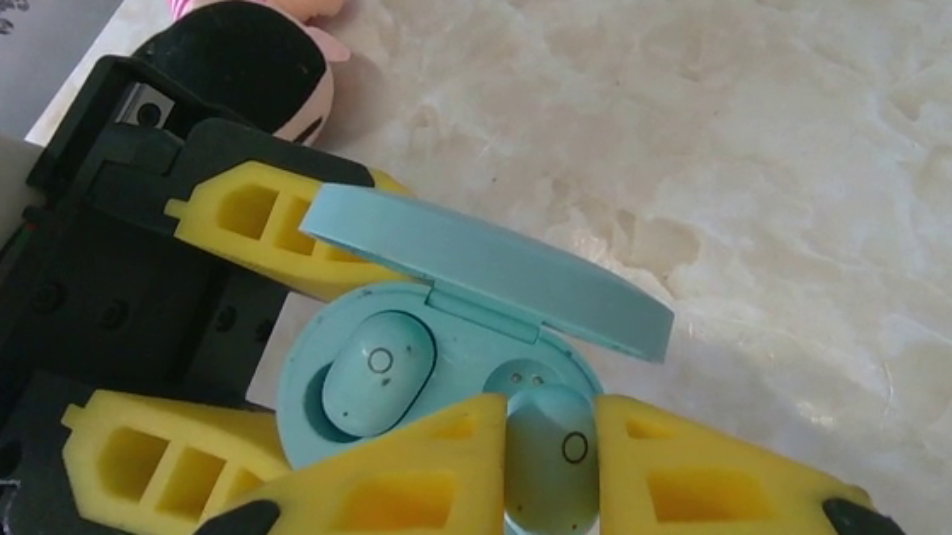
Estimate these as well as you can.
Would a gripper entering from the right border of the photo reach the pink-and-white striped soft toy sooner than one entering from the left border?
no
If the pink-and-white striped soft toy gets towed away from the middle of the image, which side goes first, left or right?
left
